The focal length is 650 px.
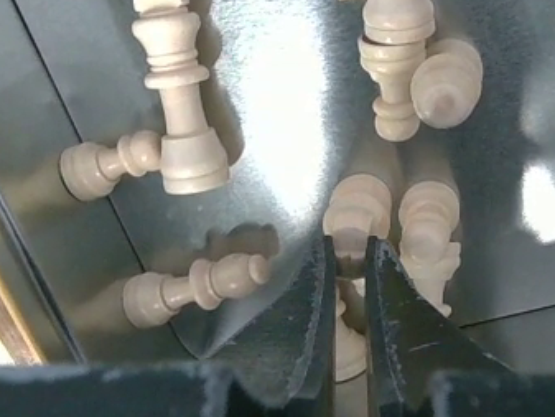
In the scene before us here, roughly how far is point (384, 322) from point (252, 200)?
9.9 centimetres

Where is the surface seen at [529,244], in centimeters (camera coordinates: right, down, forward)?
(6.8, 1.0, 16.9)

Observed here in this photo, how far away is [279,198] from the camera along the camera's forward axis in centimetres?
18.5

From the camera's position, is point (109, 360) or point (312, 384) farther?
point (109, 360)

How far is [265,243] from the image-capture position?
0.626 feet

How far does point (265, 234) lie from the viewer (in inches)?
7.48

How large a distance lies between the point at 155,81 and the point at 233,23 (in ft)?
0.084

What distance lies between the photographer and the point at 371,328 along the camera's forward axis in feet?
0.299

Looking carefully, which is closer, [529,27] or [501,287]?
[529,27]

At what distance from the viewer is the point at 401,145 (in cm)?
16.9

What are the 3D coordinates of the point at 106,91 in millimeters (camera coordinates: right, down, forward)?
(-47, -33, 186)

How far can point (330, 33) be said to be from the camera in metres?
0.164

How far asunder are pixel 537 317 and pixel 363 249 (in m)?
0.069

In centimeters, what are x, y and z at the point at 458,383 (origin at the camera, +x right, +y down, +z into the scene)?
(1.0, 0.9, 3.4)

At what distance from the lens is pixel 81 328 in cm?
17.1

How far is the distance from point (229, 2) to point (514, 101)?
0.078 meters

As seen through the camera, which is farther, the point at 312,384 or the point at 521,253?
the point at 521,253

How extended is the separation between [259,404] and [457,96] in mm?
95

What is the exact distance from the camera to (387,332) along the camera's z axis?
0.292 ft

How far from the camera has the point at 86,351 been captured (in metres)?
0.171

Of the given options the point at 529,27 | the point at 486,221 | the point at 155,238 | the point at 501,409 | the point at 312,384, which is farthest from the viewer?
the point at 155,238

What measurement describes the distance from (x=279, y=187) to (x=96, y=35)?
0.065 meters

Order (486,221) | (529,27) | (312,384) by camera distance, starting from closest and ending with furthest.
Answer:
(312,384)
(529,27)
(486,221)
